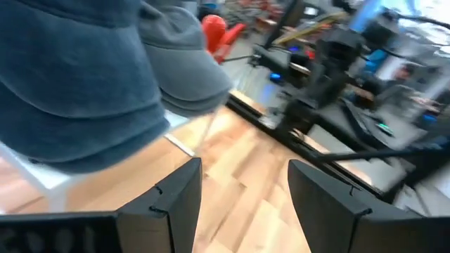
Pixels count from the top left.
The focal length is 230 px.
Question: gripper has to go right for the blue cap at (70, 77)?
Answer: No.

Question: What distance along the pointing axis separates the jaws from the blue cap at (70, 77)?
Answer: 0.103 meters.

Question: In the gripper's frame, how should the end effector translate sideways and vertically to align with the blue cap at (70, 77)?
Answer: Left by 0.147 meters; up by 0.030 meters.

